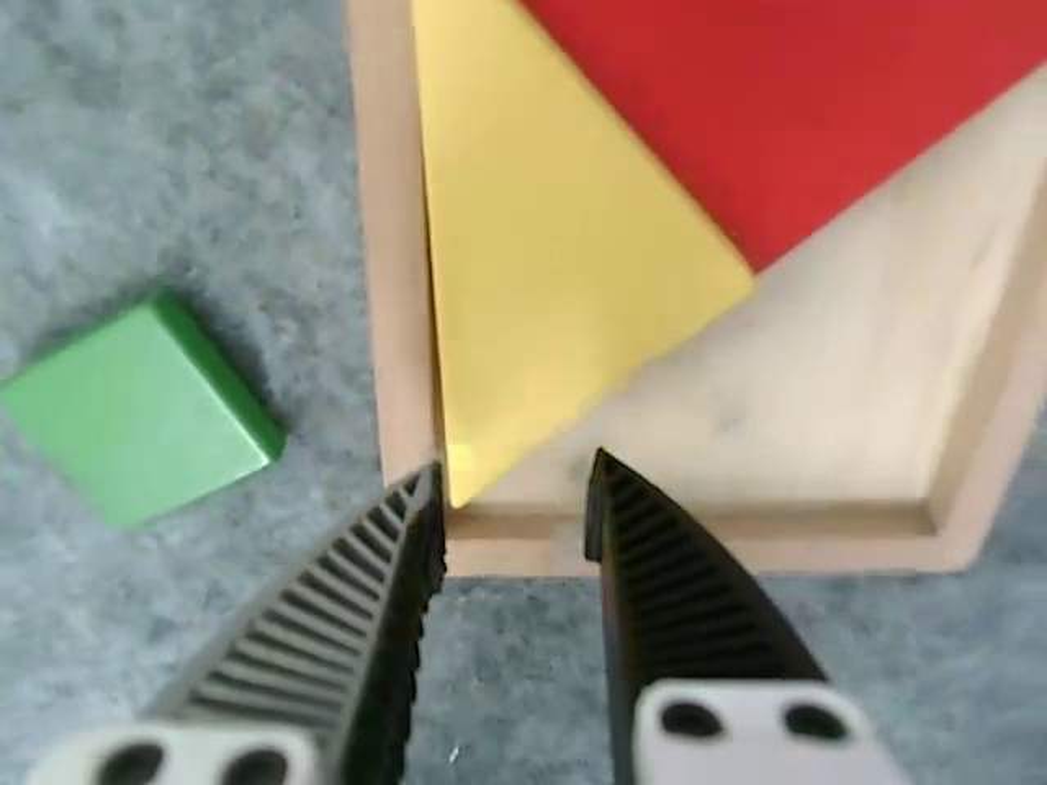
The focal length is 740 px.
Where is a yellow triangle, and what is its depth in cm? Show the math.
Position in the image: (557, 246)
Edge pixels: (431, 253), (721, 232)
Span in pixels = sqrt((721 - 431)^2 + (253 - 232)^2) = 291 px
Actual span ≈ 4.3 cm
Distance from the camera = focal length * actual span / span in pixels = 740 * 4.3 / 291 = 10.9 cm
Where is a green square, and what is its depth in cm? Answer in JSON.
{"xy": [139, 411], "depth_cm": 13.5}
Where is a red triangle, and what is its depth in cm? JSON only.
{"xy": [786, 98], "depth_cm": 10.2}
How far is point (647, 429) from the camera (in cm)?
14.0
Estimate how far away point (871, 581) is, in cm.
16.0
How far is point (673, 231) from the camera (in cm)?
11.0
